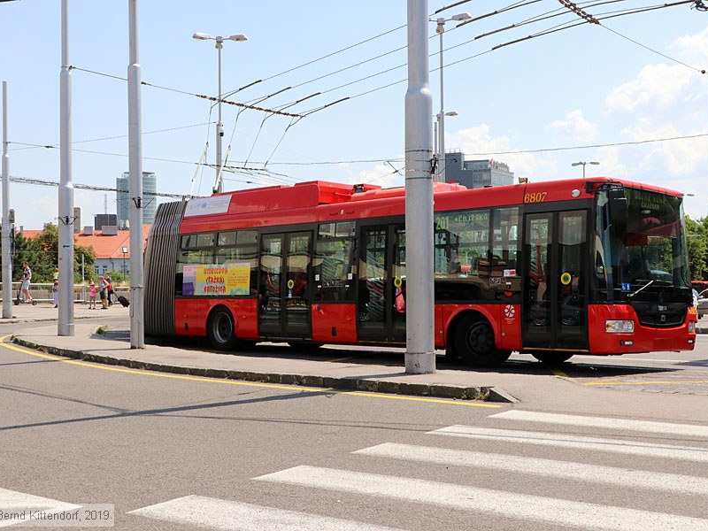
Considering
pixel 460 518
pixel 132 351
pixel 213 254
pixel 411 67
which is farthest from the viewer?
pixel 213 254

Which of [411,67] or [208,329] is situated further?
[208,329]

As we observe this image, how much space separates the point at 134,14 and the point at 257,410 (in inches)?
416

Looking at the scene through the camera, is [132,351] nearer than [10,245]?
Yes

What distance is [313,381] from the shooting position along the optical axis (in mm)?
11885

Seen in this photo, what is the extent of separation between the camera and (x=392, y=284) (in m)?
15.8

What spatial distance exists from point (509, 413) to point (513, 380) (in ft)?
7.46

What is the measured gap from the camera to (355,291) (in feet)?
54.2

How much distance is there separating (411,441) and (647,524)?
2.90 m

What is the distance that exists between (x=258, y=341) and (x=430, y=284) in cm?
781

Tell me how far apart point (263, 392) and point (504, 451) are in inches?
186

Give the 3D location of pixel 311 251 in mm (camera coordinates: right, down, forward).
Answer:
(-830, -271, 17516)

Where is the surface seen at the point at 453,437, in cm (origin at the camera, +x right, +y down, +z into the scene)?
(88, 152, 782)

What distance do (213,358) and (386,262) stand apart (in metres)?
3.52

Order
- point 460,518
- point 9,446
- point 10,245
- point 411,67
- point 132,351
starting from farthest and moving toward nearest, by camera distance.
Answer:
1. point 10,245
2. point 132,351
3. point 411,67
4. point 9,446
5. point 460,518

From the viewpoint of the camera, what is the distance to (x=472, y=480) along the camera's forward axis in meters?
6.21

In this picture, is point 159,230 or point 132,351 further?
point 159,230

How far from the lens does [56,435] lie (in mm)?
8295

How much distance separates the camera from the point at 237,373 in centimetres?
1293

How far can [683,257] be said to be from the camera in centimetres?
1396

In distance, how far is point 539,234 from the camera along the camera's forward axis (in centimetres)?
1378

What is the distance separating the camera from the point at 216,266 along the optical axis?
19755 millimetres

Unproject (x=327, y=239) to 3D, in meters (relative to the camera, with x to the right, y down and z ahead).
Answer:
(-0.52, -0.51, 17.18)
